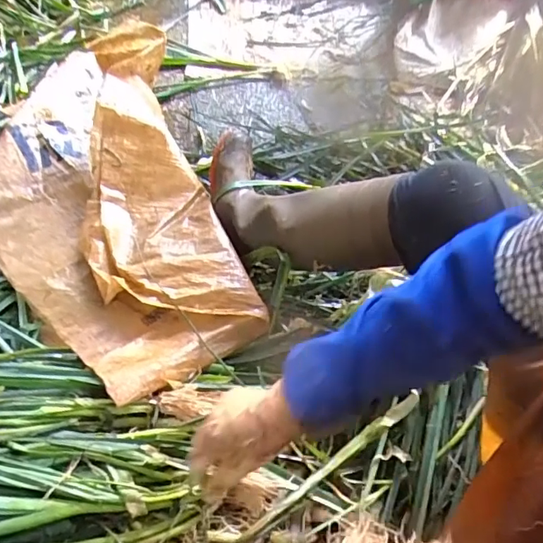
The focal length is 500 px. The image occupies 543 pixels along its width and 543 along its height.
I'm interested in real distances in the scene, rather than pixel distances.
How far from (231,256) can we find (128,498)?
380 millimetres

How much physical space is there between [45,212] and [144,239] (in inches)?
8.16

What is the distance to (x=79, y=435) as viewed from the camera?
1.995 ft

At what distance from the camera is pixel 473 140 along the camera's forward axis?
3.532 ft

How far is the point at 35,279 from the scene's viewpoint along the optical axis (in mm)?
782

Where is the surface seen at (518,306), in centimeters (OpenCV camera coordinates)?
(19.0, 2.7, 37.9)

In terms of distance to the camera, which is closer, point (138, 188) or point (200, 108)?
point (138, 188)

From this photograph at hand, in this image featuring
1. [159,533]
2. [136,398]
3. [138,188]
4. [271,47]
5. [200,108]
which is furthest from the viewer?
[271,47]

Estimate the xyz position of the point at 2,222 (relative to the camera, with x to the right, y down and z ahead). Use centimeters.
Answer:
(-45.6, -8.2, 85.6)

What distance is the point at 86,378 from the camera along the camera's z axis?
675 millimetres

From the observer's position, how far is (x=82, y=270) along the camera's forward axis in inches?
31.07

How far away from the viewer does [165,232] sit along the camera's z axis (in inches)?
32.41

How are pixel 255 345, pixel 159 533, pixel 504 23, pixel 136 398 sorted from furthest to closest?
pixel 504 23
pixel 255 345
pixel 136 398
pixel 159 533

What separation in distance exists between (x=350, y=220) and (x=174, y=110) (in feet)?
1.559

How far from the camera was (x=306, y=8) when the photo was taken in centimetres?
139.4

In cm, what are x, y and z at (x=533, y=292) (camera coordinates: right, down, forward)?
(18.8, 1.5, 35.3)

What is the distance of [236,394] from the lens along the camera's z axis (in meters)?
0.503

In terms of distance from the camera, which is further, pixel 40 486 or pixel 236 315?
pixel 236 315

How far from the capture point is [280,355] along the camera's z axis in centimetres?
74.4

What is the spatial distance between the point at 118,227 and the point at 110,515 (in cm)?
45.3

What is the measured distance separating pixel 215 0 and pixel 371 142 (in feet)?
2.025

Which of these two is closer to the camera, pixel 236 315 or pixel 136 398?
pixel 136 398

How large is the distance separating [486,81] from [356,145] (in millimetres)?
435
